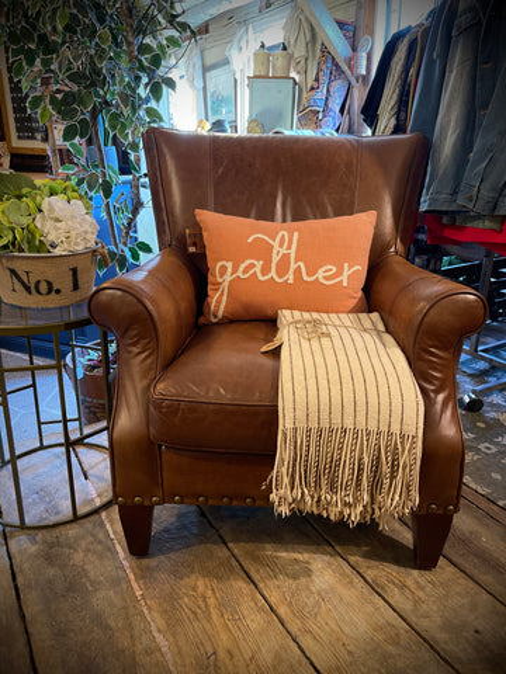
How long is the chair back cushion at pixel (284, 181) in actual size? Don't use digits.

seventy-one centimetres

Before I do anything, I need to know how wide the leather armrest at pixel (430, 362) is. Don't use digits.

seventeen centimetres

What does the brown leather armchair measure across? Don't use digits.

seventy-four centimetres

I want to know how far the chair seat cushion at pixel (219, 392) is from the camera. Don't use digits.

one hundred thirty centimetres

